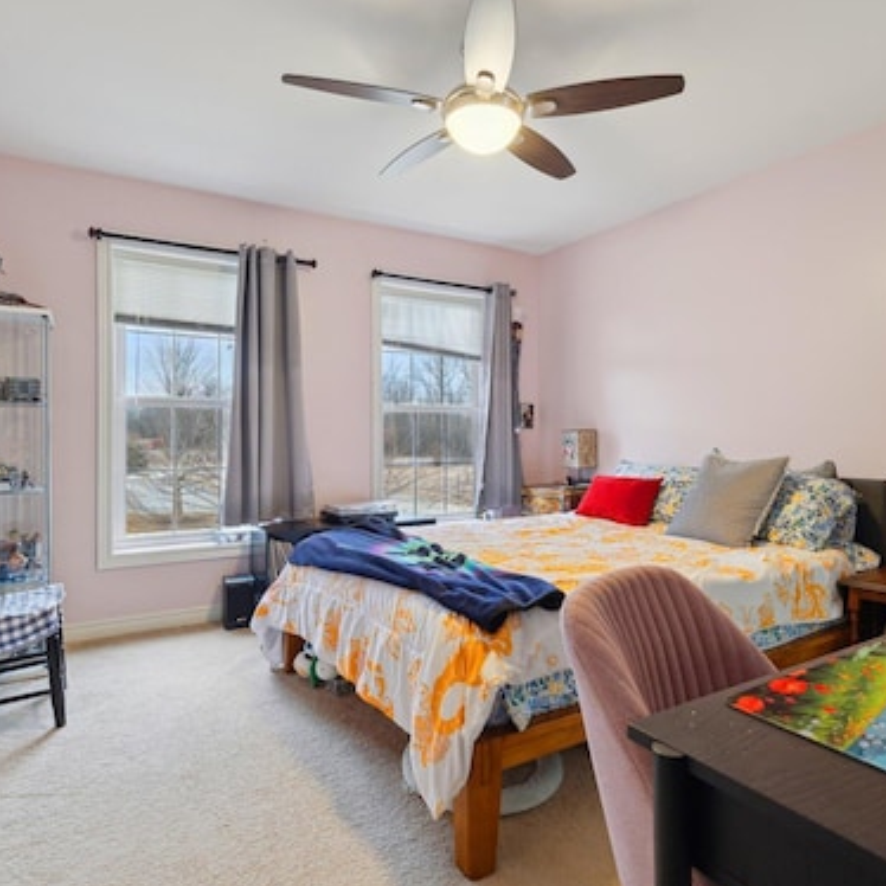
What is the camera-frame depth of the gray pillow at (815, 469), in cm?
329.0
